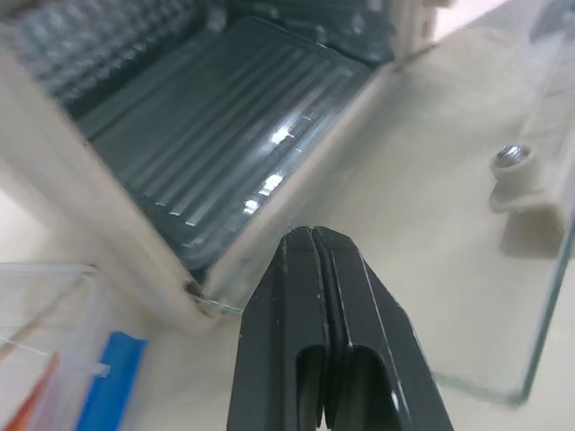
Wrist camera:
Point <355, 295> and point <243, 101>: which of them is farther from the lens?
Point <243, 101> is the more distant one.
The food container at <54, 360> and point <112, 83>: which of them is farther from the lens?
Point <112, 83> is the more distant one.
Point <231, 159> and point <132, 64>: which of them is farther from the lens?
Point <132, 64> is the more distant one.
Along the viewing direction, how far away is point <536, 246>, in cm?
I'd estimate 20.0cm.
Compute the depth of point <182, 233> in camera coordinates. (Unit: cm)
It's about 22.0cm away.
